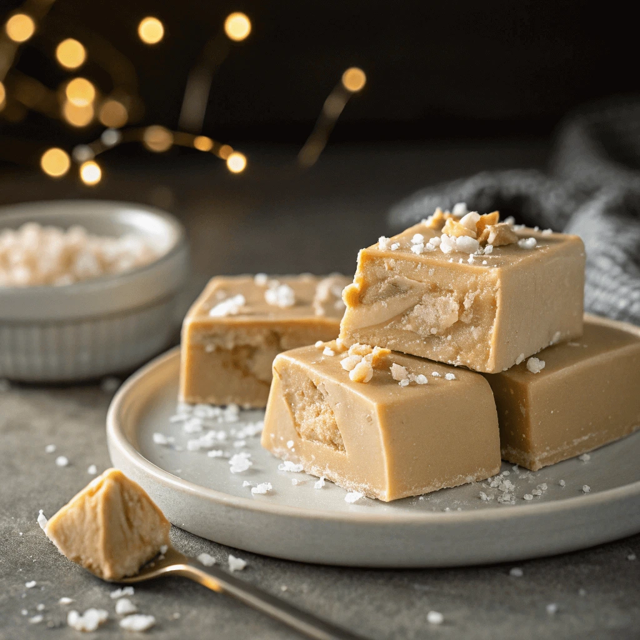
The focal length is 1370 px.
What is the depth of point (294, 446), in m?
0.28
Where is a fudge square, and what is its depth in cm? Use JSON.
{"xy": [467, 292], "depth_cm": 26.7}
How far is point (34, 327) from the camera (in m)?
0.34
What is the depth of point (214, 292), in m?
0.33
